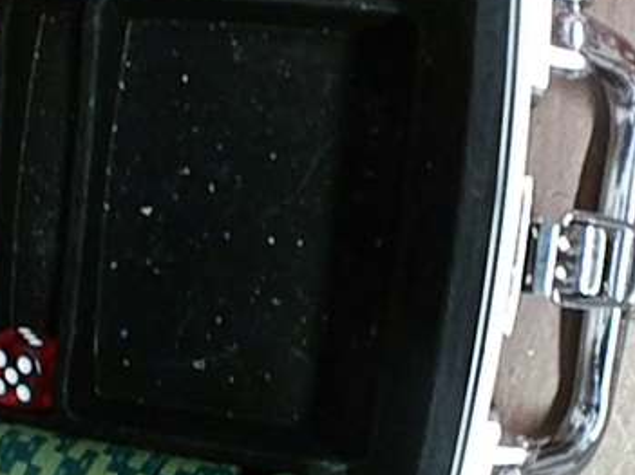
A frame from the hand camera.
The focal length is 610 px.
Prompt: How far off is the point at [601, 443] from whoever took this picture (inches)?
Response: That's 5.2 in.

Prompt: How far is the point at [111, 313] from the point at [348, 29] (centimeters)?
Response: Around 8.6 cm, point to point.

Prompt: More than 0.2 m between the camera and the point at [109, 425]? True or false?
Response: False

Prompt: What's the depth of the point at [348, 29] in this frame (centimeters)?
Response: 13.0 cm, roughly.

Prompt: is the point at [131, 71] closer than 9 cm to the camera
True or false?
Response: False

